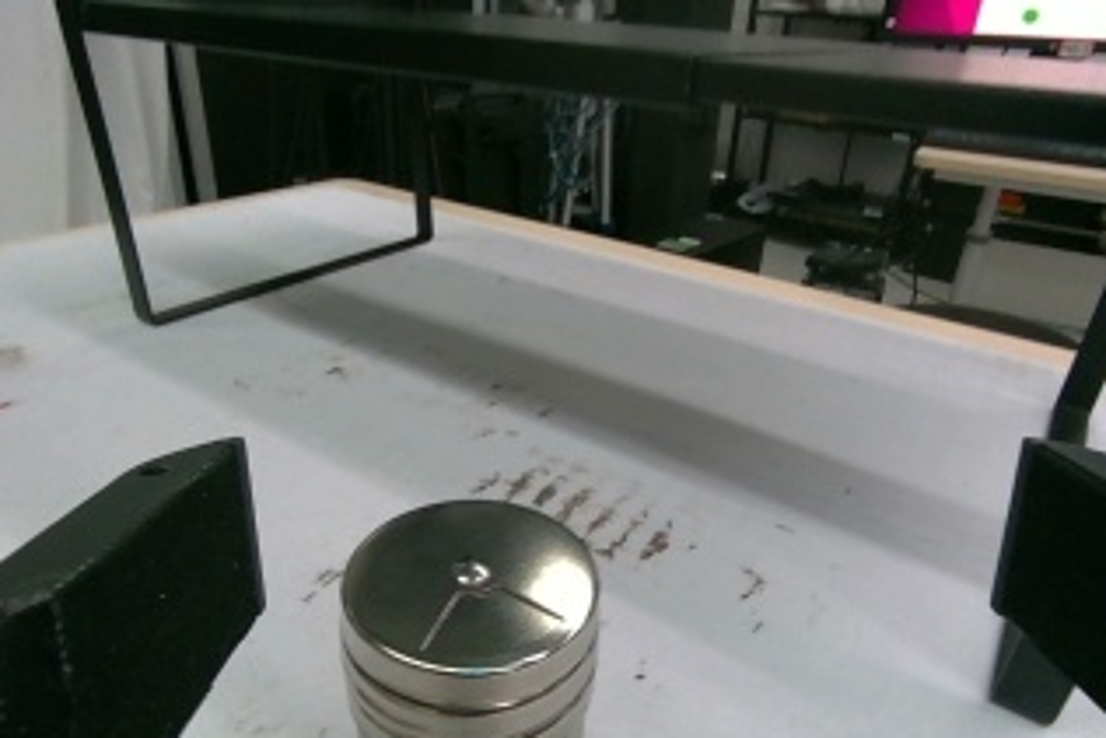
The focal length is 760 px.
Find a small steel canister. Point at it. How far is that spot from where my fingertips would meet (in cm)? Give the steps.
Where the fingertips would meet: pixel (615, 461), depth ≈ 11.2 cm
Small steel canister: pixel (467, 690), depth ≈ 10.3 cm
Ahead = object depth - fingertip depth = 10.3 - 11.2 = -0.9 cm
Right of the fingertips ≈ -2.1 cm
Down from the fingertips ≈ 3.1 cm
Distance = √(ahead² + right² + down²) = √((-0.9)² + (-2.1)² + 3.1²) = 3.9 cm
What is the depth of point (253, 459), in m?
0.286
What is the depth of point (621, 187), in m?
2.504
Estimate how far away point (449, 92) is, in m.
1.960
